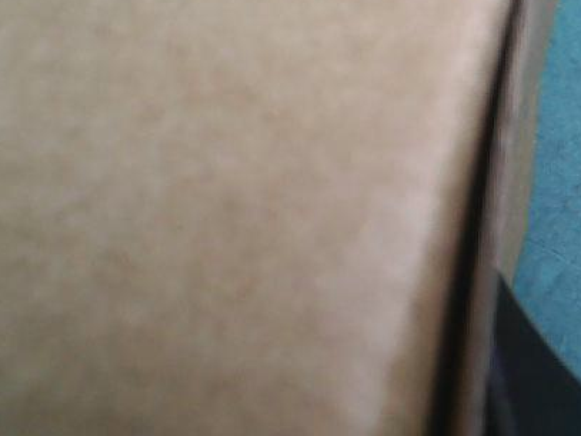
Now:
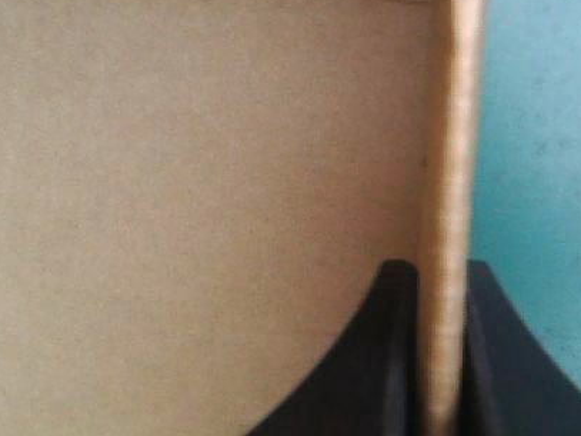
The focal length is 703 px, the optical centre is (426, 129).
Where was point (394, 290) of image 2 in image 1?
on the gripper
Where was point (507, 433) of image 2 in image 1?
on the gripper
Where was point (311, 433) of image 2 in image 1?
on the gripper
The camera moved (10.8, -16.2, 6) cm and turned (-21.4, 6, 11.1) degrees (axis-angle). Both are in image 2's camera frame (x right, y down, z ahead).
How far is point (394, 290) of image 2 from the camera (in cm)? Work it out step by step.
Match in image 1: it moves with the camera, so can't triangulate
Depth ~ 10.6 cm
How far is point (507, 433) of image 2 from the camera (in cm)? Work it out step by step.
Match in image 1: it moves with the camera, so can't triangulate
Depth ~ 7.2 cm
